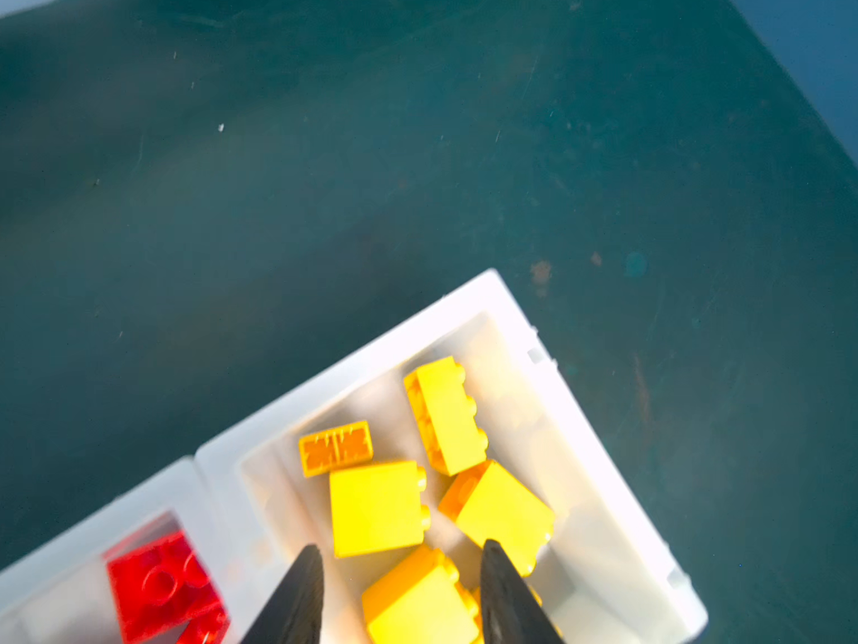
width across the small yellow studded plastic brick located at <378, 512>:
4 centimetres
